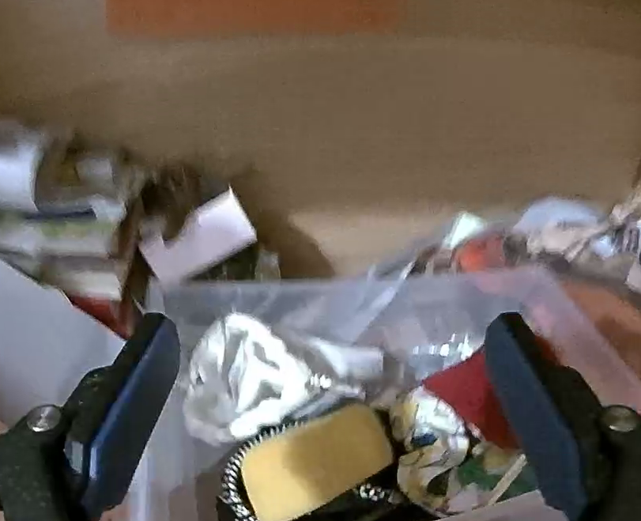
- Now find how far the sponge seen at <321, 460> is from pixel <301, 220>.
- Approx. 24.4 cm
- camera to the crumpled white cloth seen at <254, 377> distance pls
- Approx. 24.6 cm
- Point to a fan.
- Not in view
